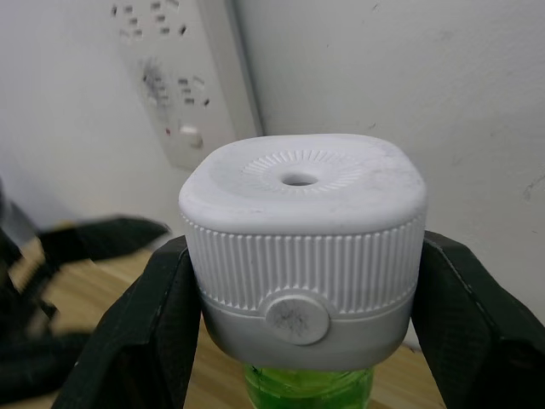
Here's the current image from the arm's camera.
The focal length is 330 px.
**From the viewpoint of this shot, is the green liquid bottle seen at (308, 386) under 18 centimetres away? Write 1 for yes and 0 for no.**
1

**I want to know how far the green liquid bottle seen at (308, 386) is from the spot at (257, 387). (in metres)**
About 0.017 metres

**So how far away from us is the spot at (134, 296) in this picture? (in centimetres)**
About 6.6 centimetres

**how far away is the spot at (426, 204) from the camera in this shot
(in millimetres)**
About 69 millimetres

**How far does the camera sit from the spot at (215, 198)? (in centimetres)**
About 6.9 centimetres

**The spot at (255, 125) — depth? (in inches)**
About 8.8 inches

